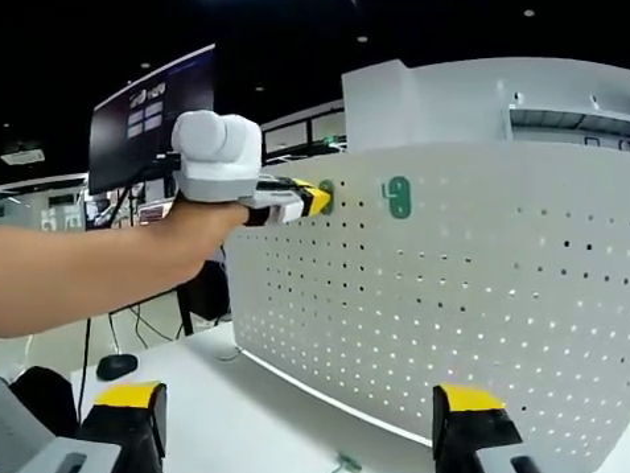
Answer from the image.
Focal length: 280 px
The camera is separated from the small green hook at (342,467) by 25.7cm.
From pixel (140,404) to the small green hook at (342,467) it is 30.8cm.
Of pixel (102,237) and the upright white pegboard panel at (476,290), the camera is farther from the upright white pegboard panel at (476,290).
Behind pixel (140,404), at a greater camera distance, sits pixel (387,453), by 20.2cm.
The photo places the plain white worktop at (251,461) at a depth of 26.3cm.
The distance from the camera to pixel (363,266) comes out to 33.3cm.
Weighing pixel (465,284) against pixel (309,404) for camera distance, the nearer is pixel (465,284).
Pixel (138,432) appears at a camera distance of 5.6cm.
